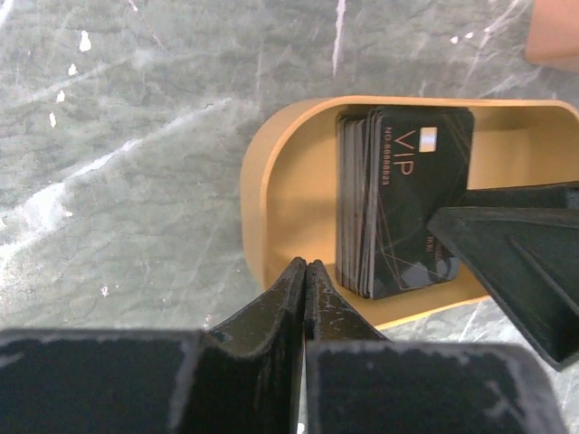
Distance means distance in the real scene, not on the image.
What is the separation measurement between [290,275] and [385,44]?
13.1cm

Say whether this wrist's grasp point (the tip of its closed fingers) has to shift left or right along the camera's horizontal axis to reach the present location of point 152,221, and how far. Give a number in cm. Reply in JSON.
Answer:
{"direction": "left", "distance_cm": 6.5}

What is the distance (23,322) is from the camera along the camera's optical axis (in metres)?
0.16

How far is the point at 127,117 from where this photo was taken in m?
0.16

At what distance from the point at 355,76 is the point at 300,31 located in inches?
1.31

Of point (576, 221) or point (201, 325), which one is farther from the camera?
point (201, 325)

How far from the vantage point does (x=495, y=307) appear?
0.886 ft

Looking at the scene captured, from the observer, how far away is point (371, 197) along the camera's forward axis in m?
0.17

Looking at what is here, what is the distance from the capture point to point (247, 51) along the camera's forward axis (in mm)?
167

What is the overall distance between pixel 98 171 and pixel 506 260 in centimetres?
17.0

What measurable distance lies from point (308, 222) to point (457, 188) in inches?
2.96

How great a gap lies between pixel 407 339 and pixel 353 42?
7.02 inches

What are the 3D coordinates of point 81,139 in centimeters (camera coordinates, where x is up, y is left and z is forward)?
(2.9, 7.8, 15.5)

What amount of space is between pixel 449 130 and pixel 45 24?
16.3cm

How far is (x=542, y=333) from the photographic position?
0.15 meters

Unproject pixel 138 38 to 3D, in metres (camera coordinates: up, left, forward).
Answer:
(0.067, 0.056, 0.152)

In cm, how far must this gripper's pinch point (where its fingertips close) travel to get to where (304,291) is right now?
3.8

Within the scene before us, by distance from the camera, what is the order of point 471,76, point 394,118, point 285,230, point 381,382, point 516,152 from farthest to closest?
1. point 516,152
2. point 471,76
3. point 285,230
4. point 394,118
5. point 381,382

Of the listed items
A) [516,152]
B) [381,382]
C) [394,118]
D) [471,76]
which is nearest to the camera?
[381,382]

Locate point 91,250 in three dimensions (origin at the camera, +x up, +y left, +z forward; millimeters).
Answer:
(-13, 80, 166)

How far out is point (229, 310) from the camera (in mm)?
194

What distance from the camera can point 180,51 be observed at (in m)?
0.16

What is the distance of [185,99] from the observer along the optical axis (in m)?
0.16

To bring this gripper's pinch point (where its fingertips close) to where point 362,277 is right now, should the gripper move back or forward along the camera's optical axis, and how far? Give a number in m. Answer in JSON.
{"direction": "forward", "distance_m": 0.035}

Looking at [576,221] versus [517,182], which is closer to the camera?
[576,221]

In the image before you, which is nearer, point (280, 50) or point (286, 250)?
point (280, 50)

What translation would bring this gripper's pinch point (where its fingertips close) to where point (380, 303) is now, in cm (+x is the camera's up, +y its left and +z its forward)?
(-2.3, -3.7, 3.6)
